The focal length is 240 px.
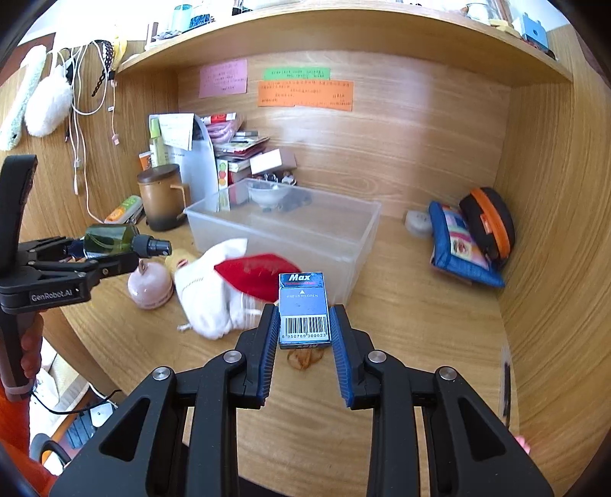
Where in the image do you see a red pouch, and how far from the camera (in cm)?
[259,273], 19.9 cm

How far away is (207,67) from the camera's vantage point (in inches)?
16.12

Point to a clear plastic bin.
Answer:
(290, 229)

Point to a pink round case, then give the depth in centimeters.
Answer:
(149, 284), 24.0 centimeters

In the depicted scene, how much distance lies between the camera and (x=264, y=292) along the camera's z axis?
19.3cm

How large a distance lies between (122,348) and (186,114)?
381 mm

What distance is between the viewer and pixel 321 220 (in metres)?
0.401

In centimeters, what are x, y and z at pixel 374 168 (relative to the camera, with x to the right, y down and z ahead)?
(14.6, -17.4, 44.0)

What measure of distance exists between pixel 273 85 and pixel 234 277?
433 millimetres

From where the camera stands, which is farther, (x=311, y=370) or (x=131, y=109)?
(x=131, y=109)

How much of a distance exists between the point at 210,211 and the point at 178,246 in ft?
0.277

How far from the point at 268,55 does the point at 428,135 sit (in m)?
0.366

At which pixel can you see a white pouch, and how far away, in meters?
(213, 286), 0.210 meters

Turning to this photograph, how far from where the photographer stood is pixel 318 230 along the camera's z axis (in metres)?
0.413

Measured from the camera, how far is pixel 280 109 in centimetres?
43.6

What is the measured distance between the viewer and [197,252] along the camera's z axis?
35.3cm

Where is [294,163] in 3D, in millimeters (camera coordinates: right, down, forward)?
(-16, -197, 484)

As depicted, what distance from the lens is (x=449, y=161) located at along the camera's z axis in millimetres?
368

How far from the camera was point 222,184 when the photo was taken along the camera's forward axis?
1.462 feet

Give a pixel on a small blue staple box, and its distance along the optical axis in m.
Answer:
[303,310], 0.123 m

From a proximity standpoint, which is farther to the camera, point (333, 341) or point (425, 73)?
point (425, 73)

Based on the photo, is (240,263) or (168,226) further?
(168,226)
